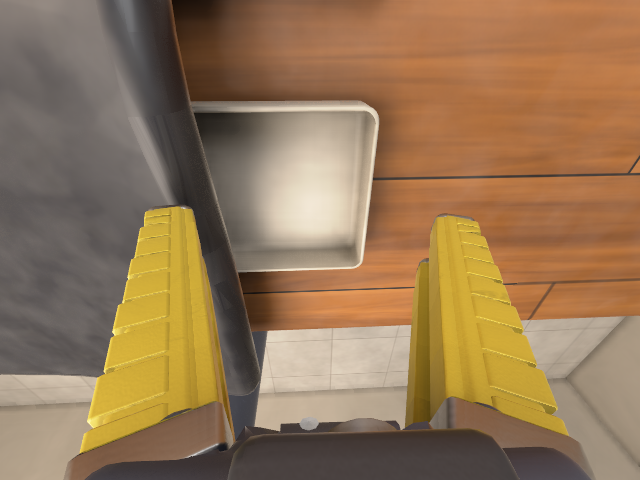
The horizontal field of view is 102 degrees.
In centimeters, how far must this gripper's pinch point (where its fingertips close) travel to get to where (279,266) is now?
9.3

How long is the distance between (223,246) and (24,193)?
10.8 centimetres

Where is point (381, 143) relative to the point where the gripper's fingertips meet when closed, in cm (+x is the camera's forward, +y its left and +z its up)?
(6.0, -5.1, 7.8)

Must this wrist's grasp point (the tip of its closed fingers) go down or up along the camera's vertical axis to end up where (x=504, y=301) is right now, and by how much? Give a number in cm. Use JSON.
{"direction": "down", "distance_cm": 1.8}

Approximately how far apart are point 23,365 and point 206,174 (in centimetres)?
32.3

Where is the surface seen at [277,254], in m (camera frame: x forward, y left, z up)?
(0.245, 0.040, -0.014)

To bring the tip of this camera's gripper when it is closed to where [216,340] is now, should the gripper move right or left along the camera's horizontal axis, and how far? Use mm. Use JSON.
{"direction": "left", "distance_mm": 38}

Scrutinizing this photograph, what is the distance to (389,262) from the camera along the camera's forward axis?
0.275 meters

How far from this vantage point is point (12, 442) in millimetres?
1655

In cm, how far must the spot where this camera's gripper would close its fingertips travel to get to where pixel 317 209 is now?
9.1

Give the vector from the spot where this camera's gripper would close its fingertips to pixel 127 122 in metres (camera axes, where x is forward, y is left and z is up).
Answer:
(-0.034, 0.081, 0.052)

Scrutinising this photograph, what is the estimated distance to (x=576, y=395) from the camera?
1.885 m

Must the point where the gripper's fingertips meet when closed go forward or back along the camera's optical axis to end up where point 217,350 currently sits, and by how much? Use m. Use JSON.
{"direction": "back", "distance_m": 0.049}

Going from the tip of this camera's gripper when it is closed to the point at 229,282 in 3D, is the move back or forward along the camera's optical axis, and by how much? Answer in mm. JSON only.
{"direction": "forward", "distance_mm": 42}

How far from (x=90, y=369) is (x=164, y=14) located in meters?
0.329

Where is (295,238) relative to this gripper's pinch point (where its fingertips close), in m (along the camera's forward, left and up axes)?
(0.102, 0.021, 0.003)

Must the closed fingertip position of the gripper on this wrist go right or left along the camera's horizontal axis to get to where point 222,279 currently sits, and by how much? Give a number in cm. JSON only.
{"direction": "left", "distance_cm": 6.6}

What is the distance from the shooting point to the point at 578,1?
16.4 centimetres

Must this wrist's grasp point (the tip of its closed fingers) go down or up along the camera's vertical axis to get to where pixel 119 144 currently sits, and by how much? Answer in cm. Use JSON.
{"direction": "up", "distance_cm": 4.5}

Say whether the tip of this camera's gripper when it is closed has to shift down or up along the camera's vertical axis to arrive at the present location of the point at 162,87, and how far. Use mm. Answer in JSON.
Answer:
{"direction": "up", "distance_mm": 66}
